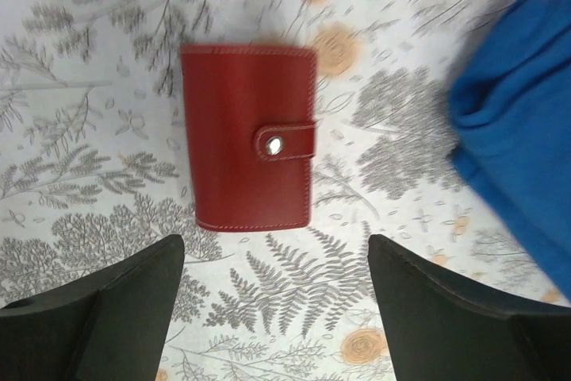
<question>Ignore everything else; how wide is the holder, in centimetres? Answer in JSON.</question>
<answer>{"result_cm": 7.4}</answer>
